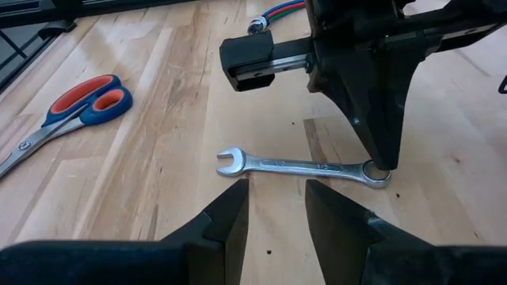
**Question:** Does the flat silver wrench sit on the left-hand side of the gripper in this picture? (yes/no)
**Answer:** no

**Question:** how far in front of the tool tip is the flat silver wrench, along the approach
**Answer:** approximately 8.2 cm

